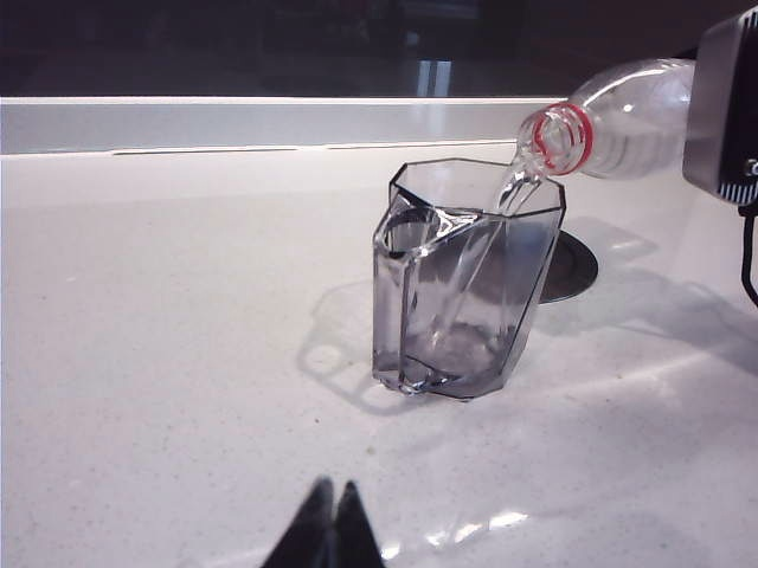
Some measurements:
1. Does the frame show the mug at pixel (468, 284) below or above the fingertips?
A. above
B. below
A
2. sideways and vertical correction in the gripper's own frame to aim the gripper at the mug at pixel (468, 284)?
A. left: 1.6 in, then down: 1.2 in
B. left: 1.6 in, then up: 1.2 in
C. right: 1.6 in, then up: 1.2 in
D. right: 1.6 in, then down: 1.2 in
D
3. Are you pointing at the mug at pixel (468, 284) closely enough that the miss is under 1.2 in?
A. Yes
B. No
B
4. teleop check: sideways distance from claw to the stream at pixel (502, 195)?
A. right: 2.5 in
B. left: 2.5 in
A
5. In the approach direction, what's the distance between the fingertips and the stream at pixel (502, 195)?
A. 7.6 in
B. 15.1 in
A
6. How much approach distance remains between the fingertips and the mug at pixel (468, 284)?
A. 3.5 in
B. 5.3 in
B
